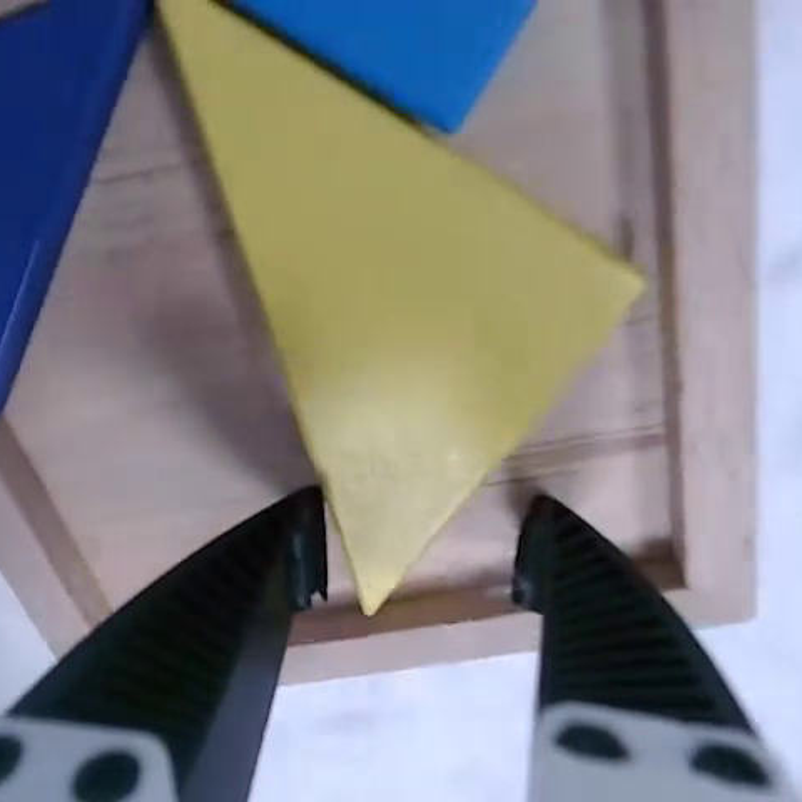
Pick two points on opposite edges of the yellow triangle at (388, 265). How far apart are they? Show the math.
True span ≈ 4.0 cm
Edges: (263, 308), (547, 212)
Apparent span = √((547 - 263)² + (308 - 212)²) = 300 px
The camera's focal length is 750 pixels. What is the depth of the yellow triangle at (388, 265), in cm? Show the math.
Depth = focal length × true span / apparent span = 750 × 4.0 / 300 = 10.0 cm
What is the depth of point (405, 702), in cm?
14.4
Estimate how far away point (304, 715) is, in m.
0.149
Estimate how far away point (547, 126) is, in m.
0.097
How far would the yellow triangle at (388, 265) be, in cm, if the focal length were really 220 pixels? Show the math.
Depth = focal length × true span / apparent span = 220 × 4.0 / 300 = 2.9 cm
